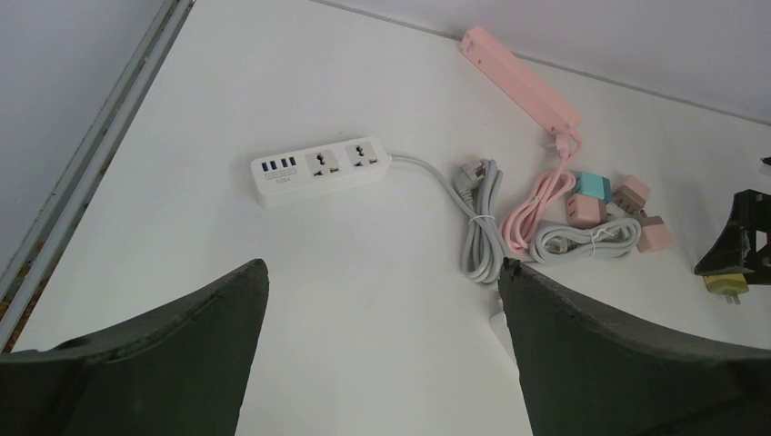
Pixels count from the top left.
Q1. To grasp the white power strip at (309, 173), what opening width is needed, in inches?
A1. roughly 2.2 in

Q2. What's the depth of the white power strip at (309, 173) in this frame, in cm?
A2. About 43.8 cm.

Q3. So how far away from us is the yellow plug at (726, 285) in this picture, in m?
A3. 0.523 m.

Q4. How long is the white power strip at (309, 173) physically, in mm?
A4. Roughly 159 mm at its longest.

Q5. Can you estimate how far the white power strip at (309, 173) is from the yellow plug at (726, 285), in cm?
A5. Somewhere around 57.1 cm.

